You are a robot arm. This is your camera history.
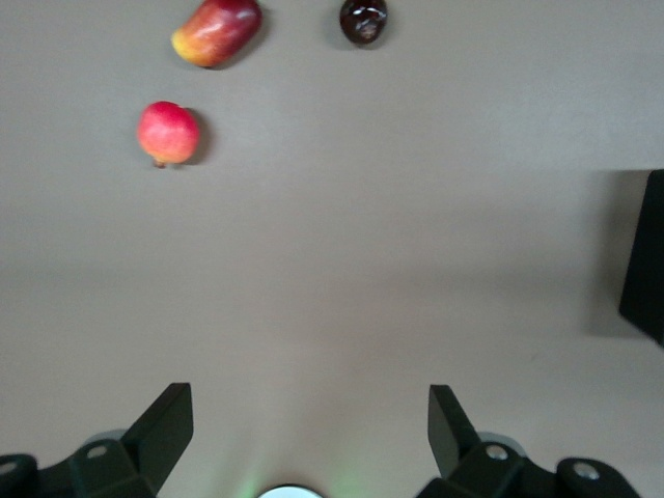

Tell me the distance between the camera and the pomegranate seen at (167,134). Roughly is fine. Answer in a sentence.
The image puts the pomegranate seen at (167,134) at a depth of 20 in.
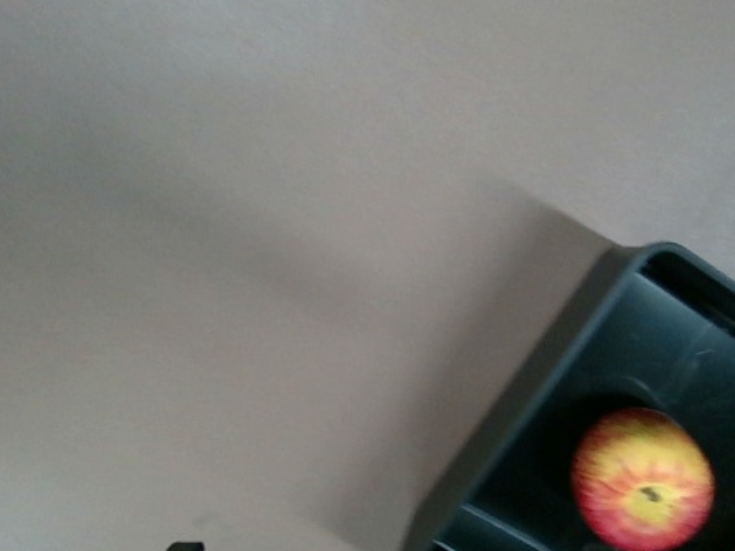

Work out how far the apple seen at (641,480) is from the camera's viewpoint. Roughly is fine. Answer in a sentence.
Seen from the camera, the apple seen at (641,480) lies at a depth of 13 in.
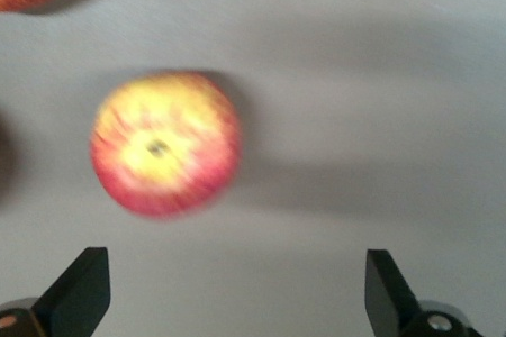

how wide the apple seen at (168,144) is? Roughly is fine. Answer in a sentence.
To grasp the apple seen at (168,144), the gripper must open about 3 in.
